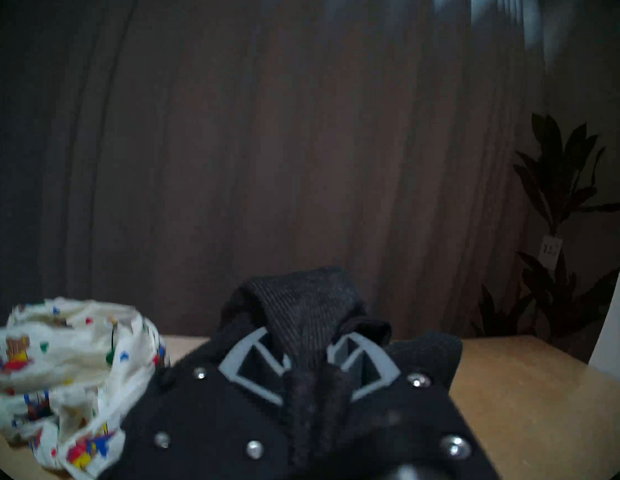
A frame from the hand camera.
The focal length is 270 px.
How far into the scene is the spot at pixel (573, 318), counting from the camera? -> 33 inches
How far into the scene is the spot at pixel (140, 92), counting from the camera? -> 30 inches
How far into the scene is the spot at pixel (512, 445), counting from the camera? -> 11 inches
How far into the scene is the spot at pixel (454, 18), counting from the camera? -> 39 inches
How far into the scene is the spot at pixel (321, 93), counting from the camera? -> 36 inches
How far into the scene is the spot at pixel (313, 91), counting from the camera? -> 36 inches
